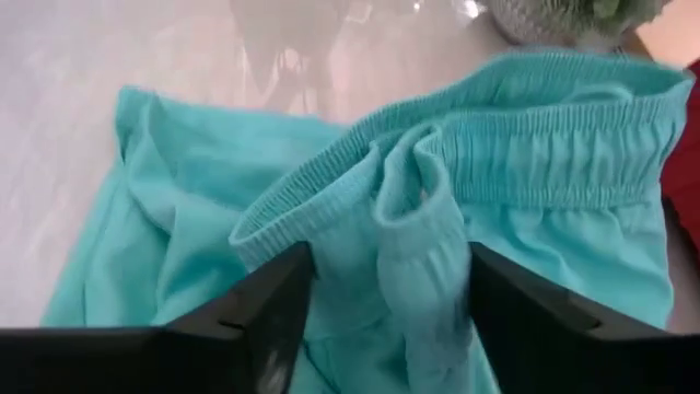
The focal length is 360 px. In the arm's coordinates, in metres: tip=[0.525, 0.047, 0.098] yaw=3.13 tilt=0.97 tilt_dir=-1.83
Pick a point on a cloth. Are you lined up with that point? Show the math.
Cloth: at (509, 162)
Going straight down, the gripper lands at: (387, 258)
Offset right in the picture ≈ 0.040 m
Offset up in the picture ≈ 0.034 m
Picture right, in the arm's axes = (cos(yaw), sin(yaw)) = (cos(3.13), sin(3.13)) = (-1.000, 0.012)
Picture up, in the arm's axes = (-sin(yaw), cos(yaw)) = (-0.012, -1.000)
Move = offset right * picture right + offset up * picture up = 0.040 * (-1.000, 0.012) + 0.034 * (-0.012, -1.000) = (-0.040, -0.034) m
Target = tip + move = (0.525, 0.047) + (-0.040, -0.034) = (0.485, 0.013) m
Length of the move = sqrt((-0.040)^2 + (-0.034)^2) = 0.052 m
Lined up (within 0.02 m)? 0.052 >= 0.02, so no
